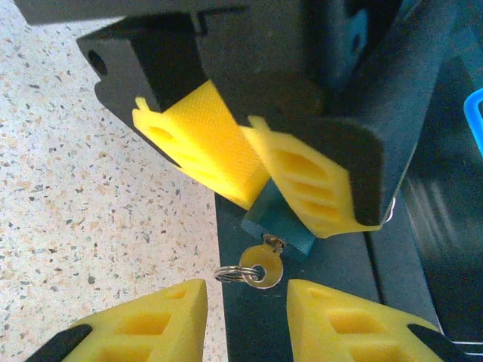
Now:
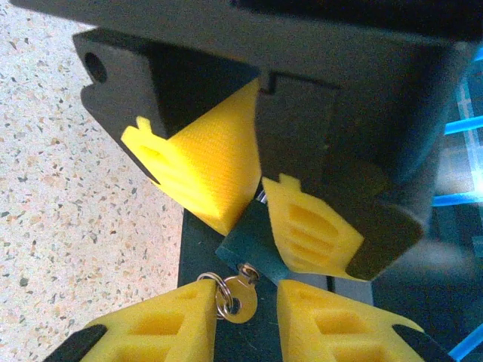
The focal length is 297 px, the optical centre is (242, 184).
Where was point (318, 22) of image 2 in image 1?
moved
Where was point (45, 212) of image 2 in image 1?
[101, 217]
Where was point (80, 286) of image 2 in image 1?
[140, 283]
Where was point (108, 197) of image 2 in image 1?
[154, 200]
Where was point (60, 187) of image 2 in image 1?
[111, 194]
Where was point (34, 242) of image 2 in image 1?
[95, 244]
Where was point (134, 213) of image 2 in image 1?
[180, 212]
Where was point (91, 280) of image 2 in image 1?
[149, 277]
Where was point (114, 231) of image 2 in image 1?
[164, 231]
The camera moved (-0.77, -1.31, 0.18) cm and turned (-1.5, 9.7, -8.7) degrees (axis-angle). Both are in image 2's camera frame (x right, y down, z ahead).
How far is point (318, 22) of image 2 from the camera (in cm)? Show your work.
Match in image 1: it moved, so can't triangulate
Depth ≈ 2.7 cm
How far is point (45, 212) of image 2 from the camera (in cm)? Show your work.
Match in image 1: (101, 217)
Lens distortion: small
With the camera's turn undone = (101, 217) rotated by (1.5, -9.7, 8.7) degrees = (31, 184)
Disparity in y = 184 − 212 = -28 px
Pixels from centre = 184 − 184 = 0 px
Depth = (focal length × move down − pixels from centre × move ahead) / disparity = (297 × (-1.31) − 0 × 0.18) / (-28) = (-389.07 − 0) / (-28) = -389.07 / (-28) = 13.9 cm
